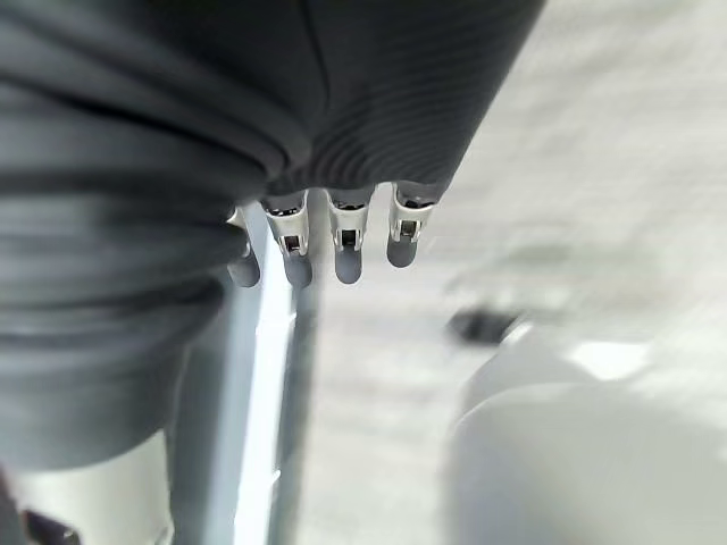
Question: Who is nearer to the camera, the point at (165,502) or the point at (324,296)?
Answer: The point at (165,502).

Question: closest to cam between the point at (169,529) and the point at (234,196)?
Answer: The point at (234,196).

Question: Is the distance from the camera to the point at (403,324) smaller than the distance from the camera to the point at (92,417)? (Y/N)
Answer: N.

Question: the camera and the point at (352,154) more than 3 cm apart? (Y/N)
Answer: Y.

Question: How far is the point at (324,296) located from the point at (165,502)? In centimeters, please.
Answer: 58.9 cm.

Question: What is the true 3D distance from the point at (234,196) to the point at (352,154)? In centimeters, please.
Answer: 3.2 cm.

